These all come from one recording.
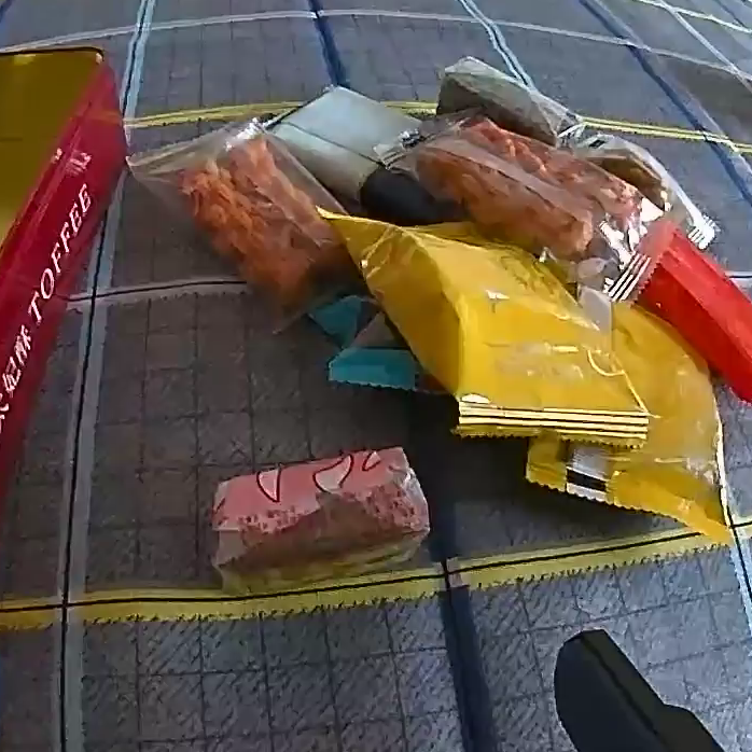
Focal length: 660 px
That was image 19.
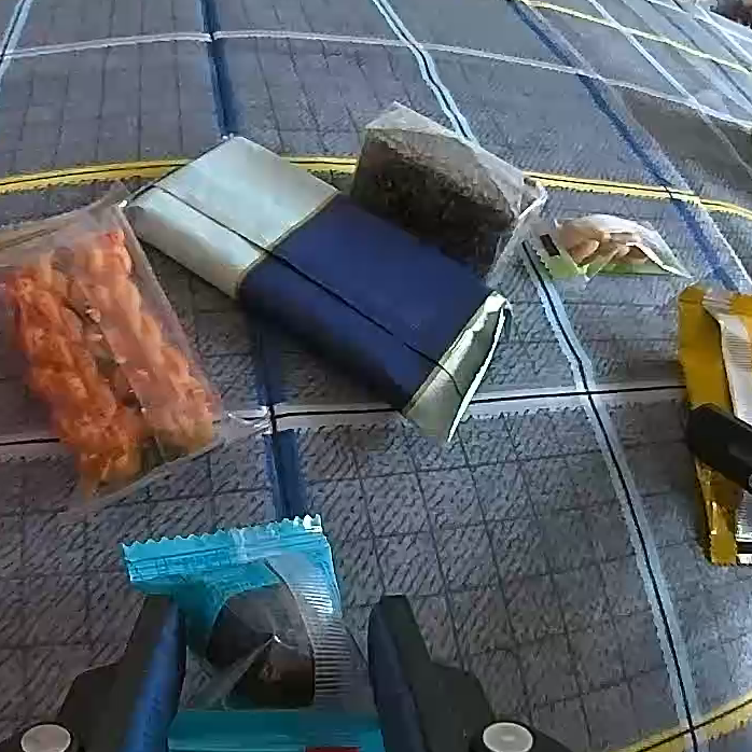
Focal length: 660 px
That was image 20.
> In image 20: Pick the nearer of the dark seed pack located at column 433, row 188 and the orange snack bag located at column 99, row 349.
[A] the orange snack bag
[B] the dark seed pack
[A] the orange snack bag
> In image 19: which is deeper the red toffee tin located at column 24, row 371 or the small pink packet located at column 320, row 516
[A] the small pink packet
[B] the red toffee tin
[B] the red toffee tin
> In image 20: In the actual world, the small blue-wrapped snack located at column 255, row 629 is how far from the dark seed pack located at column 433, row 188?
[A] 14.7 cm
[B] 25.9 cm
[A] 14.7 cm
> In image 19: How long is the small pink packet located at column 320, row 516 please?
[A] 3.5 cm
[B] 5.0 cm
[B] 5.0 cm
